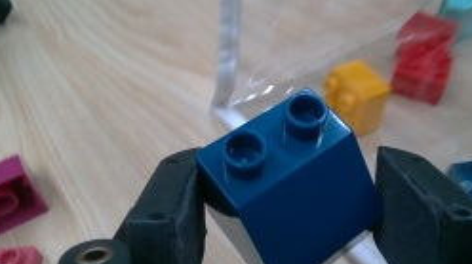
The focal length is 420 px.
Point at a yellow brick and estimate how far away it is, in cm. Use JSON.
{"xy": [356, 94], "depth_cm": 22.1}
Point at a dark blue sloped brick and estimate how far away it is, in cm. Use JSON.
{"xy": [286, 183], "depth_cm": 8.4}
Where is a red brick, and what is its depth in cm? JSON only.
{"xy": [425, 56], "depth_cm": 26.6}
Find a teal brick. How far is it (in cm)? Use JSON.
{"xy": [469, 6], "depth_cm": 28.2}
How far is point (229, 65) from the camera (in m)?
0.226
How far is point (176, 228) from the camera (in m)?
0.071
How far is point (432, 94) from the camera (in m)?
0.256
